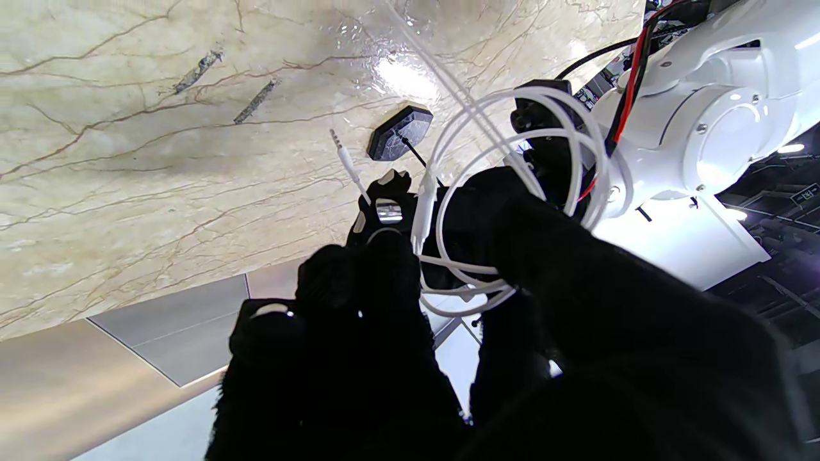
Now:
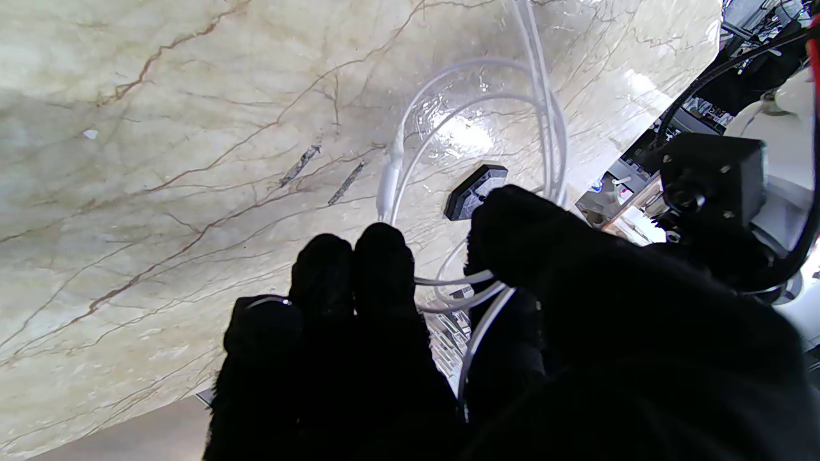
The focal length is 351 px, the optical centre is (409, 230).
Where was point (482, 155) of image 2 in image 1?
[407, 95]
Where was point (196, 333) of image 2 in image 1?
[81, 250]
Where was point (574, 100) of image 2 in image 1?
[502, 53]
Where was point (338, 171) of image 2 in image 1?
[245, 87]
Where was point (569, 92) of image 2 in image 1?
[497, 44]
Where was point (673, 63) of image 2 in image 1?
[599, 33]
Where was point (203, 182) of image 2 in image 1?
[75, 73]
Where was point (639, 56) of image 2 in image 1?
[567, 18]
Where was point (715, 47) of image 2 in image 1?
[639, 25]
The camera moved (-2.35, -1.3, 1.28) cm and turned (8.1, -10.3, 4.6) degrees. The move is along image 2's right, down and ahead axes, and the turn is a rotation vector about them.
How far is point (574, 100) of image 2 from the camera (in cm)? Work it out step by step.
In image 1: (502, 53)
Lens distortion: small
Without the rotation = (502, 53) rotated by (-8.1, 10.3, -4.6) degrees = (552, 94)
Disparity in x = 552 - 574 = -22 px
Pixels from centre = 552 - 409 = 143 px
Depth = (focal length × move right - pixels from centre × move ahead) / disparity = (351 × (-2.35) - 143 × 1.28) / (-22) = (-824.85 - 183.04) / (-22) = -1007.89 / (-22) = 45.8 cm
